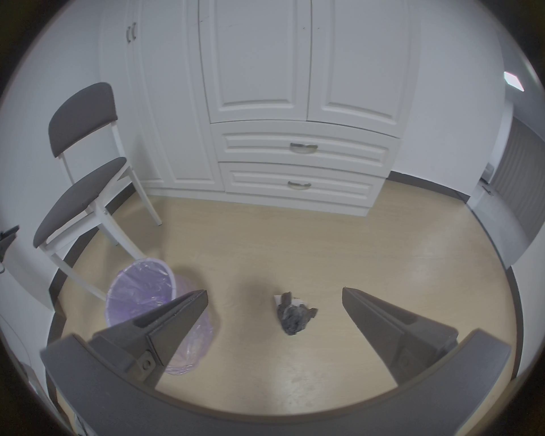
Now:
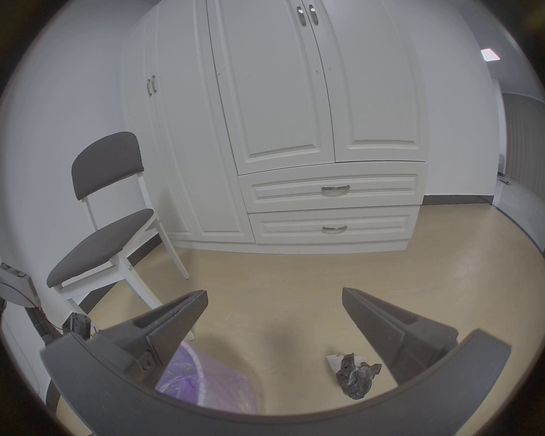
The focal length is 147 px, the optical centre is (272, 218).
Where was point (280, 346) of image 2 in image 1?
[237, 284]
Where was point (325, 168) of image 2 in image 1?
[296, 124]
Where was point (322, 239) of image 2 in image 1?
[287, 194]
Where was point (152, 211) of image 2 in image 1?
[125, 159]
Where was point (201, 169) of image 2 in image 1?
[174, 116]
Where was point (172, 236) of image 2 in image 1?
[145, 184]
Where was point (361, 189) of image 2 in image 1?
[329, 150]
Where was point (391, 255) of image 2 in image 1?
[350, 219]
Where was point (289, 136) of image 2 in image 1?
[264, 88]
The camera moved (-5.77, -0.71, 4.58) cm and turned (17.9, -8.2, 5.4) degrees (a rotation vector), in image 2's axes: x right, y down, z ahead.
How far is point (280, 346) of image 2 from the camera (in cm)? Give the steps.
Same point in image 1: (237, 284)
Lens distortion: too large to triangulate
Depth by eye: about 37.7 cm
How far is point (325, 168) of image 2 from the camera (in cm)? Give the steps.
Same point in image 1: (296, 124)
Lens distortion: too large to triangulate
Depth by eye: about 51.6 cm
